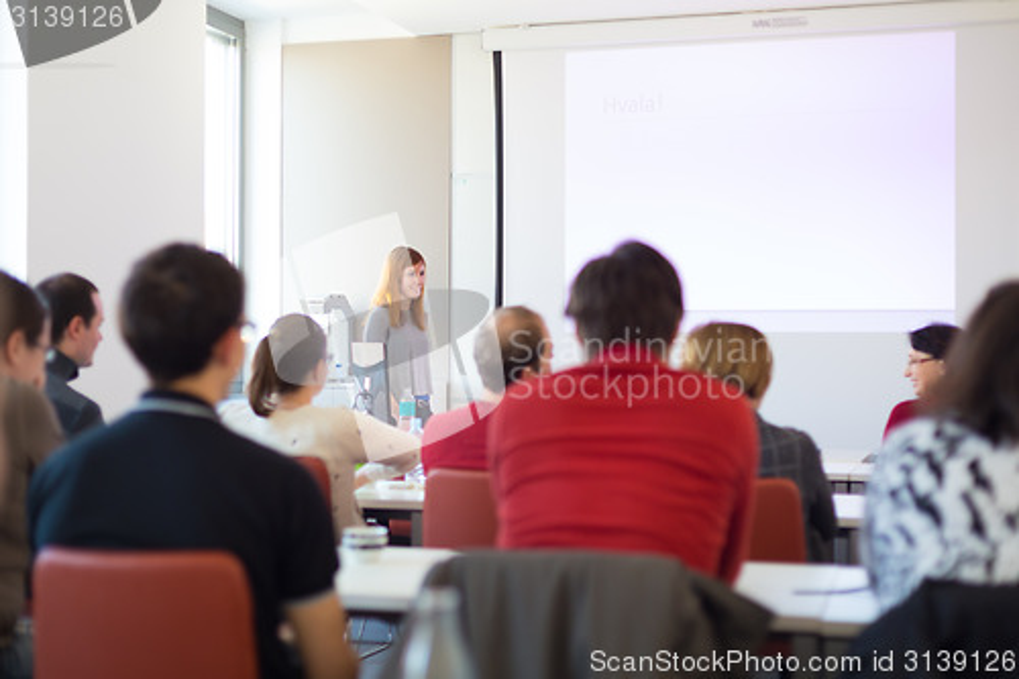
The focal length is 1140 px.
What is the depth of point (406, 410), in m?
4.81
